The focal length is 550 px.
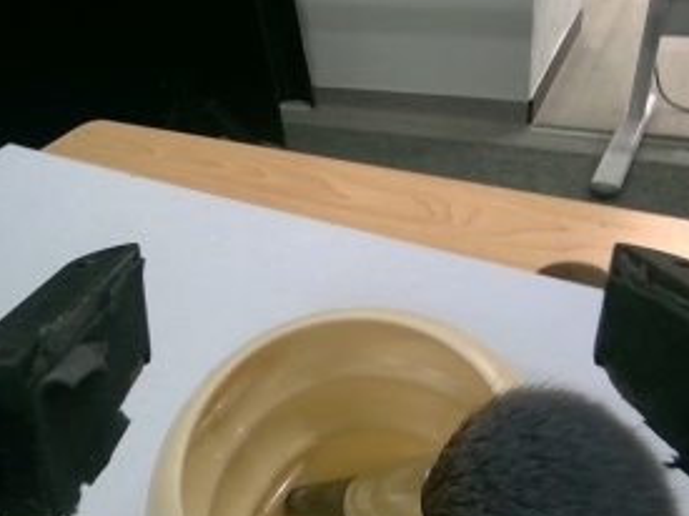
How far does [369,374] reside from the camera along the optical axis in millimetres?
175

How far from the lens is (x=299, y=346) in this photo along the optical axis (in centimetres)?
16.7

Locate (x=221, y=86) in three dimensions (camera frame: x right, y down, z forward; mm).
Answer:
(-317, -441, 1377)

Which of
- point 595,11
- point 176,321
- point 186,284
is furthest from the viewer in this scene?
point 595,11

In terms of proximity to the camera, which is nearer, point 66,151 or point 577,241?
point 577,241

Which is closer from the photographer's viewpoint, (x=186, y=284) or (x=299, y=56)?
(x=186, y=284)

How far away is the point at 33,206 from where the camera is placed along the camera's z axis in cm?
43.7

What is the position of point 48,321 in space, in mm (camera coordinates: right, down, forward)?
(-37, 8, 67)

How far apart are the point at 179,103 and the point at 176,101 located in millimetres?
11

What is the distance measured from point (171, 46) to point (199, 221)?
1133 mm

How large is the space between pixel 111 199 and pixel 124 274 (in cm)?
37.9

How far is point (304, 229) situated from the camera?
35.9 cm

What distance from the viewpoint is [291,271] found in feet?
1.08

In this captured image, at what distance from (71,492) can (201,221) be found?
327 millimetres

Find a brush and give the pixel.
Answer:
(539,482)

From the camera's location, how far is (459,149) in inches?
61.64

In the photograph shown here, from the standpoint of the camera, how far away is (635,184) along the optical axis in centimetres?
132.8

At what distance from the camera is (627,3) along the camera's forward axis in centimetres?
215.0
